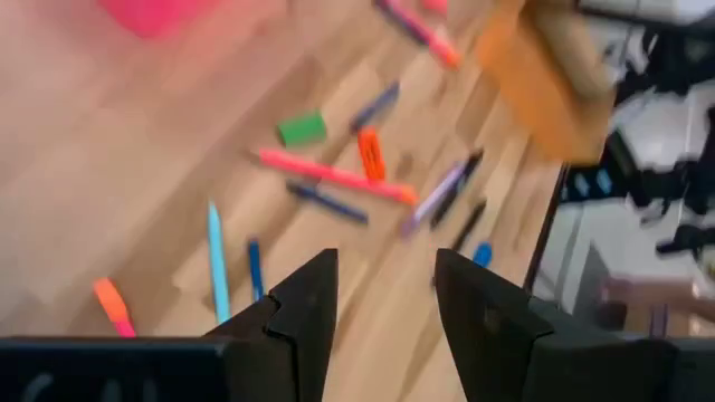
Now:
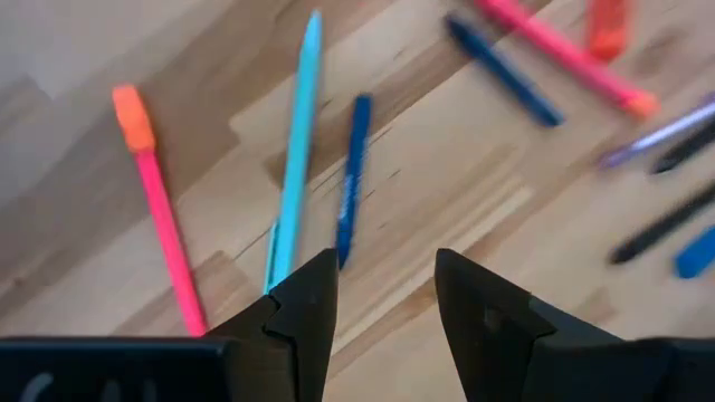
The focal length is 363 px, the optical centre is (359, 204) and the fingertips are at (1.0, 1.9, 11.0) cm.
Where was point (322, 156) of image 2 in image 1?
[236, 282]
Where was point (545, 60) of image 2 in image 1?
[348, 189]
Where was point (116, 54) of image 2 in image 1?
[93, 261]
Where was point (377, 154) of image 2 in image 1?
[268, 270]
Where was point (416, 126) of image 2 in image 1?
[287, 247]
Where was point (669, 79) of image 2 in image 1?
[417, 177]
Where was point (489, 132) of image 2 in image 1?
[331, 236]
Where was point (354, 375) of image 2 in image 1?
out of view
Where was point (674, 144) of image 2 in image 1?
[435, 209]
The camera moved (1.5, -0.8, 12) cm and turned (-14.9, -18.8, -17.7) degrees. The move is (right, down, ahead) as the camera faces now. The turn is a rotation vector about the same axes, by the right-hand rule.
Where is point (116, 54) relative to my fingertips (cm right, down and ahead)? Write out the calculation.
Same point in image 1: (93, 261)
Lens distortion: small
With the camera's turn undone = (93, 261) rotated by (14.9, 18.8, 17.7) degrees = (251, 110)
Shift in x = 251 - 116 = 135 px
Pixels from centre = 251 - 359 = -108 px
Depth = (focal length × move right - pixels from centre × move ahead) / shift = (363 × 1.5 - (-108) × 12) / 135 = (544.5 - (-1296)) / 135 = 1840.5 / 135 = 13.6 cm
Right of the camera = (x - centre x) × depth / focal length = (116 - 359) × 13.6 / 363 = -9.1 cm
Down from the camera = (y - centre y) × depth / focal length = (54 - 204) × 13.6 / 363 = -5.6 cm
Offset = (right, down, depth) - fingertips = (-9.1, -5.6, 13.6) - (1.0, 1.9, 11.0) = (-10.1, -7.5, 2.6) cm
Between the fingers? no
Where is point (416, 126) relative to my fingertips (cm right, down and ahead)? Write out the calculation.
Same point in image 1: (287, 247)
Lens distortion: small, but the point shifts too little to triangulate reliably
Depth by eye ≈ 18.2 cm
Right of the camera = (x - centre x) × depth / focal length = (416 - 359) × 18.2 / 363 = 2.9 cm
Down from the camera = (y - centre y) × depth / focal length = (126 - 204) × 18.2 / 363 = -3.9 cm
Offset = (right, down, depth) - fingertips = (2.9, -3.9, 18.2) - (1.0, 1.9, 11.0) = (1.9, -5.8, 7.2) cm
Between the fingers? no
